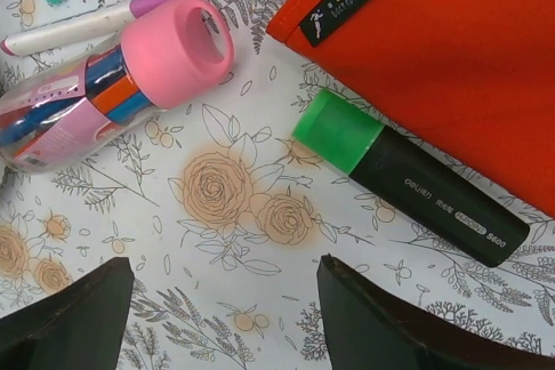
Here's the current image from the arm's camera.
> Someone facing the camera is told to glance toward the orange cloth at pixel (469,49). With 12 o'clock straight ahead, should they glance nearer 3 o'clock or 9 o'clock?
9 o'clock
> To centre the orange cloth at pixel (469,49) in the photo, should the orange cloth at pixel (469,49) be slid right or left, as seen from the camera?
left
